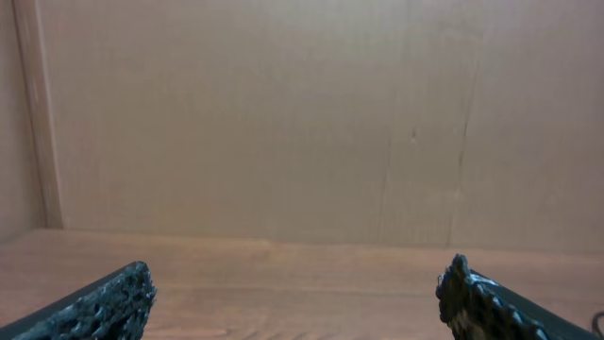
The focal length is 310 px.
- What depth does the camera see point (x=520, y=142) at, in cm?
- 59.0 cm
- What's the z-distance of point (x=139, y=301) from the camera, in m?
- 0.089 m
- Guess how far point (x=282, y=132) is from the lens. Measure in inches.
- 23.6 in
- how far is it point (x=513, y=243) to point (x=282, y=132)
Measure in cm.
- 53.4 cm
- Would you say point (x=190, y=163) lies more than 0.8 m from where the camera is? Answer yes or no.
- no
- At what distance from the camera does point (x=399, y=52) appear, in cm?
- 55.9 cm
